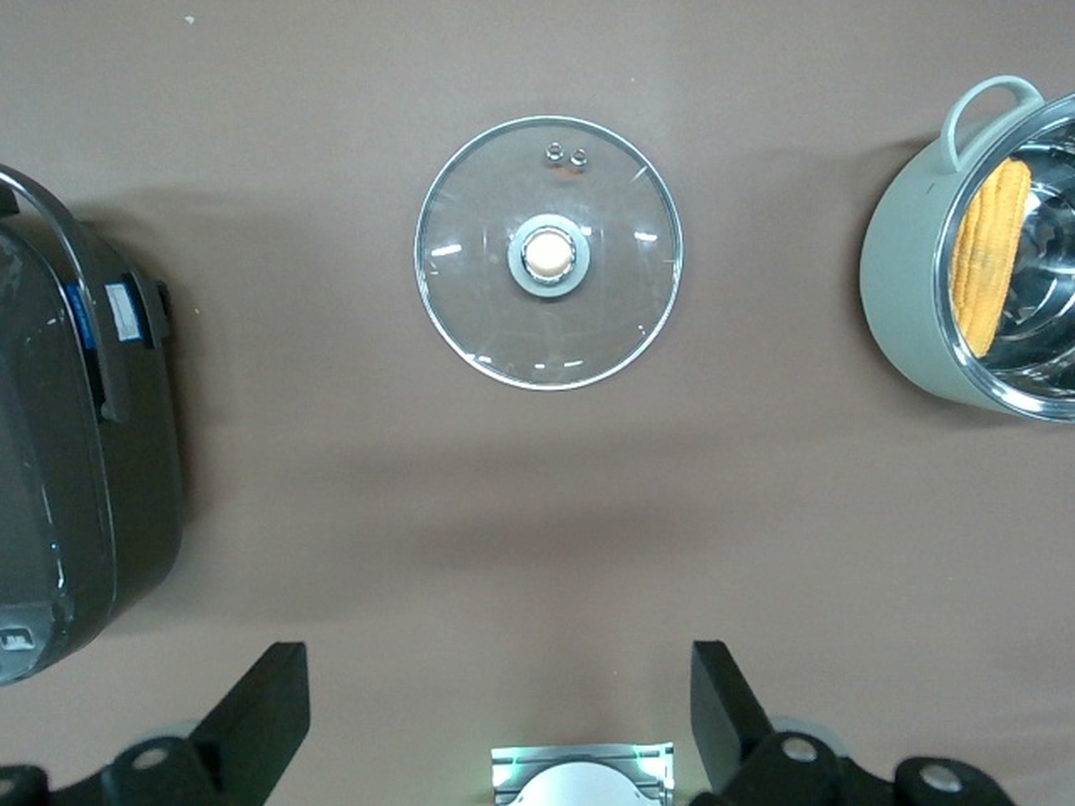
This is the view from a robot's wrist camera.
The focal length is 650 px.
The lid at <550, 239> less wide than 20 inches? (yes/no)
yes

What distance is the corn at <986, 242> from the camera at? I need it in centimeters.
The depth is 50.8 centimeters.

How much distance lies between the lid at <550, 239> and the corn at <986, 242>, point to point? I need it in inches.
approx 13.7 inches

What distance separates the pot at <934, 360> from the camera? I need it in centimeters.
The camera is 50.7 centimeters from the pot at <934, 360>.

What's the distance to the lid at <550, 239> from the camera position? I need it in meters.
0.562 meters or so.

